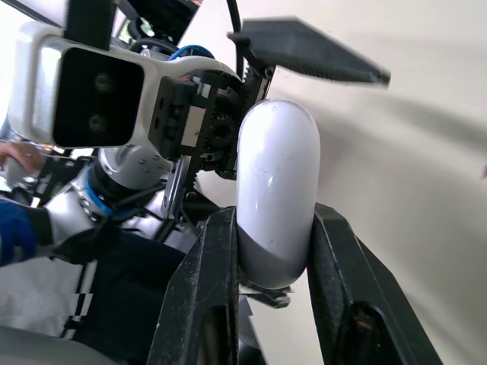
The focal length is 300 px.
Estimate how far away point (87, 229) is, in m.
0.291
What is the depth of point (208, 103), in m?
0.134
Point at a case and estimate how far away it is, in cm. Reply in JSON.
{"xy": [275, 183], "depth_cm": 7.3}
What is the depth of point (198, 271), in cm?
6.5
